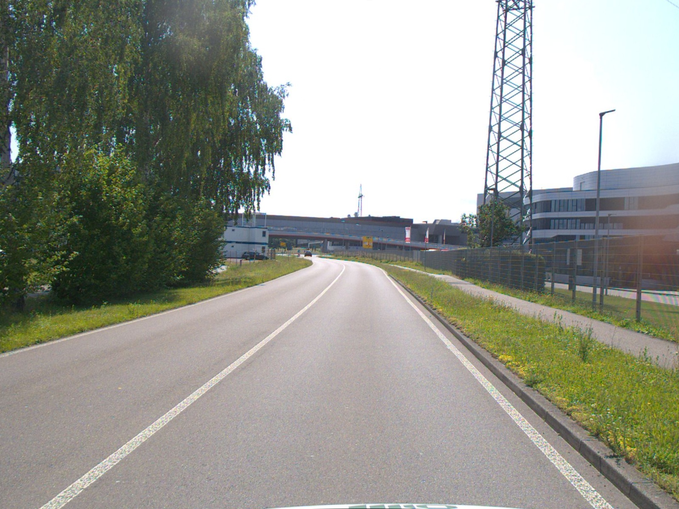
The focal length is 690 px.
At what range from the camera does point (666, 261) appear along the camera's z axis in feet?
45.3

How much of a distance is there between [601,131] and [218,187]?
19.5 m

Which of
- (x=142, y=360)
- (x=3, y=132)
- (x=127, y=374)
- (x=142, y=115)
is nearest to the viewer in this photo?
(x=127, y=374)

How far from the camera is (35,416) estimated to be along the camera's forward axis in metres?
6.41

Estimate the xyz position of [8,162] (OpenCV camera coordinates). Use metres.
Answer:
(-8.18, -2.18, 17.28)

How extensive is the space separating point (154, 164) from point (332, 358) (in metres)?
22.0

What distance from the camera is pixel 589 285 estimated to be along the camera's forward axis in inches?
742

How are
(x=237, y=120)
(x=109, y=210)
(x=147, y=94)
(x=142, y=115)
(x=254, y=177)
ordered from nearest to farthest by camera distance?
(x=109, y=210) < (x=142, y=115) < (x=147, y=94) < (x=237, y=120) < (x=254, y=177)

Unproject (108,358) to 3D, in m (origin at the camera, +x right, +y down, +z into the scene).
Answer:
(-3.32, 1.42, 9.98)

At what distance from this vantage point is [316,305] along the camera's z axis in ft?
65.9

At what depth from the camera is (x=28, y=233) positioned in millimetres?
14699

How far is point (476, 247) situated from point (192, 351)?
3167 cm

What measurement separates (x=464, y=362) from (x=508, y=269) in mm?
21669

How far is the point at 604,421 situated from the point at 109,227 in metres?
16.8

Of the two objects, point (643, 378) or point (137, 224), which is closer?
point (643, 378)

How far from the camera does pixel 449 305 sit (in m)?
17.4

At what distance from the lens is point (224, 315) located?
17.1 metres

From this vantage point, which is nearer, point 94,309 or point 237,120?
point 94,309

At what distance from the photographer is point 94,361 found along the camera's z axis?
9590mm

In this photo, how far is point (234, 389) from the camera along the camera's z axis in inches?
302

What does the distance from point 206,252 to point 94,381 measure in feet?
76.1

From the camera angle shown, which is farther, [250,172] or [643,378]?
[250,172]

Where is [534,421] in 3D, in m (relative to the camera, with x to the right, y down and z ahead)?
(1.78, 1.46, 6.22)
